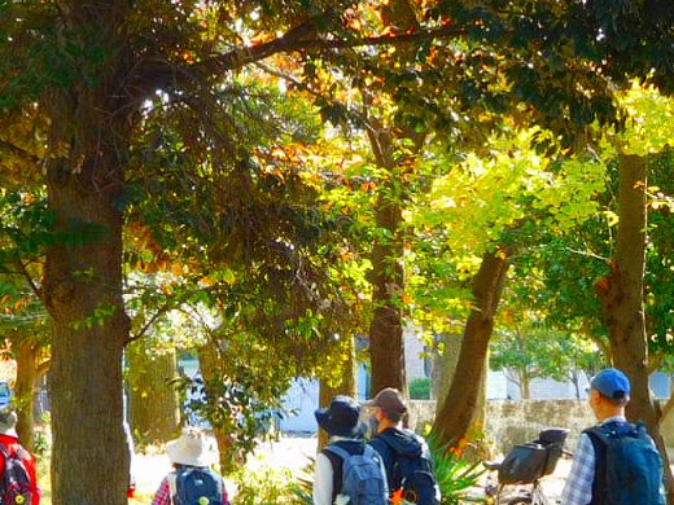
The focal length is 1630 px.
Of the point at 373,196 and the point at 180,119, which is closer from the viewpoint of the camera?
the point at 180,119

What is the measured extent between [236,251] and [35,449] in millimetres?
19679

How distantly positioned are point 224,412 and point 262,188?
4.31ft

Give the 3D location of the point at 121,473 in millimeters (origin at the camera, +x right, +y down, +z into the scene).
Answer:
(-1143, 1170, 8596)

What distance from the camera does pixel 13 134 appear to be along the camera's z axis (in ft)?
31.1

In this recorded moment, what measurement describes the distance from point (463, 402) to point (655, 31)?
13.5 metres

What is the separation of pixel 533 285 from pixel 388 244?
11.2 metres

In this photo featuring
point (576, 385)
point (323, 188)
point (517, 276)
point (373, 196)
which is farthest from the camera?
point (576, 385)

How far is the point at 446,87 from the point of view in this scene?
9154 mm

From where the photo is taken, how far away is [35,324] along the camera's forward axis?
12.0m

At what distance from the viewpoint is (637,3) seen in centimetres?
889

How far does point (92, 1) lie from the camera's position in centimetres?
878

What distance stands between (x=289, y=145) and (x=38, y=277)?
1.86 meters

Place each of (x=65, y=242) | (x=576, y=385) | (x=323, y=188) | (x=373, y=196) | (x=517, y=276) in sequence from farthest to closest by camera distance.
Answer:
(x=576, y=385)
(x=517, y=276)
(x=373, y=196)
(x=323, y=188)
(x=65, y=242)

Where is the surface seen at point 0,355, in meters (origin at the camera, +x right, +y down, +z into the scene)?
(-5.16, 1.58, 24.86)

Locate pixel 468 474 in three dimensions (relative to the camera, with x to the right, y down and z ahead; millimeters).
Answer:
(1471, 2490, 18300)

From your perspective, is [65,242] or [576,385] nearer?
[65,242]

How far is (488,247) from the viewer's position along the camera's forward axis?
66.5 ft

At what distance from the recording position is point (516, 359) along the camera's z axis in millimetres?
54695

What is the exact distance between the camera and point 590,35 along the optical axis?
8.76 m

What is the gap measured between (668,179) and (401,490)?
13.6 m

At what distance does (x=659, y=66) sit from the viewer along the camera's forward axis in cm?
898
